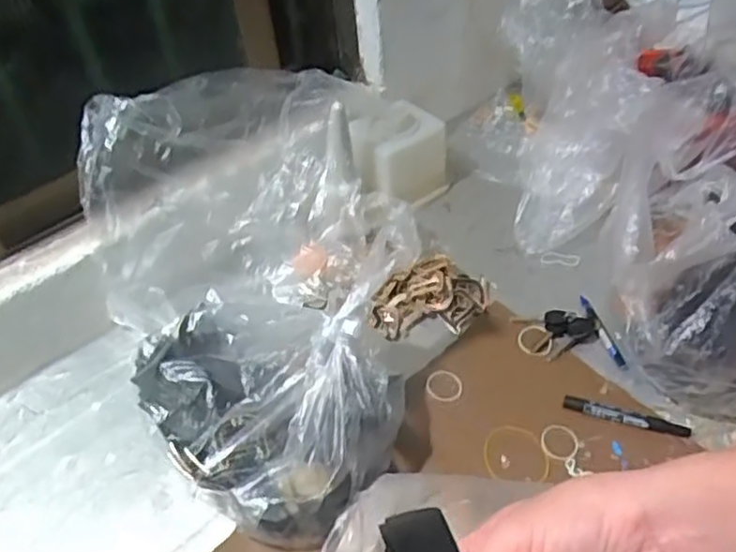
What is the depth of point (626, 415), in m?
0.739
